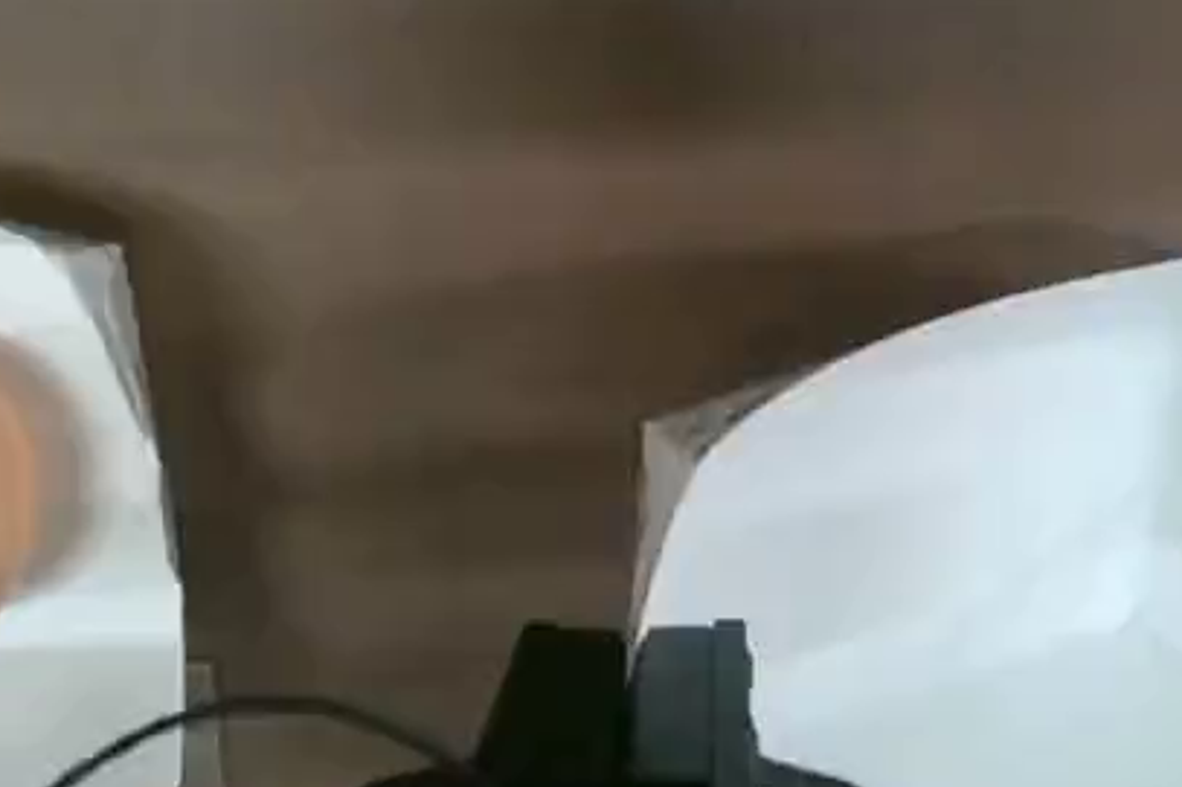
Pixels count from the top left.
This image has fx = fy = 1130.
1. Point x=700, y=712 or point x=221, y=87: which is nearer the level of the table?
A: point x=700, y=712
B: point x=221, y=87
B
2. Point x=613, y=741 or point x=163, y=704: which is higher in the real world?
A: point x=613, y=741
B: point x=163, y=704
A
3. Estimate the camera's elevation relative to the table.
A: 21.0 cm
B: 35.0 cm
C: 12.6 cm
A
